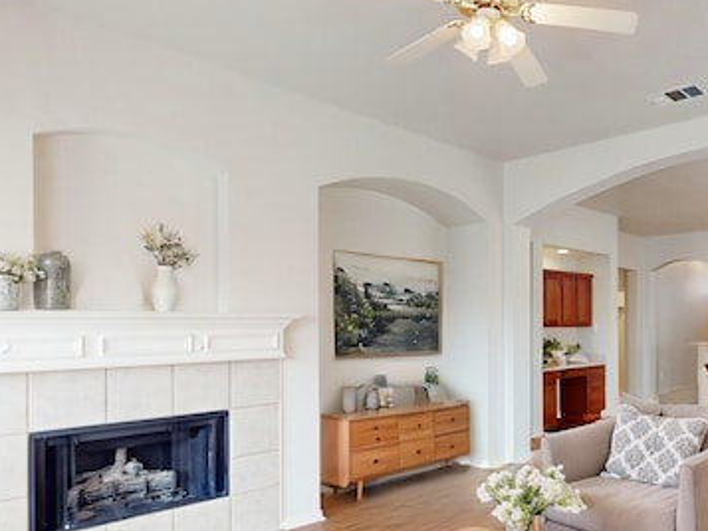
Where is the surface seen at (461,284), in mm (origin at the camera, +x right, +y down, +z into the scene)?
(1059, 190, 5987)

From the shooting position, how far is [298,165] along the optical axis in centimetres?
449

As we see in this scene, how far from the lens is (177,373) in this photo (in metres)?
3.82

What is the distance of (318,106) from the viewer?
15.1ft

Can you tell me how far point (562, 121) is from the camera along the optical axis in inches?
186

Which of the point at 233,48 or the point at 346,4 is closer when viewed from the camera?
the point at 346,4

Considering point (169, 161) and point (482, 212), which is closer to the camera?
point (169, 161)

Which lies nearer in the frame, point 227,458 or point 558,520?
point 558,520

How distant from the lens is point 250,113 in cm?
428

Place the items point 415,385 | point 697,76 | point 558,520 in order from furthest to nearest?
point 415,385, point 697,76, point 558,520

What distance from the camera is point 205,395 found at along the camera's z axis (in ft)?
12.9

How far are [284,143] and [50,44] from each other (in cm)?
141

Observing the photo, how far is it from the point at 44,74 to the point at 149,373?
166cm

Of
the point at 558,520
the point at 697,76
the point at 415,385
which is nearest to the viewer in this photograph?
the point at 558,520

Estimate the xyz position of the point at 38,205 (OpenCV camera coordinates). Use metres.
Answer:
(-1.68, -0.31, 3.68)

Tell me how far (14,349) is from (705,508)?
3406 millimetres

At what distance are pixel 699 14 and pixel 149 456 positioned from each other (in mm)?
3910

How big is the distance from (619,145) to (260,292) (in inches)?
122

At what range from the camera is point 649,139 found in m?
4.76

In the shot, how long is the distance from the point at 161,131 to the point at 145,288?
3.06 ft

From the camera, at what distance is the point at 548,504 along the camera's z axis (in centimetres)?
223

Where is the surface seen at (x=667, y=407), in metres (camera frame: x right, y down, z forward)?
(1.95, 0.88, 3.58)

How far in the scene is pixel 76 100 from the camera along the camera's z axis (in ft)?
12.0
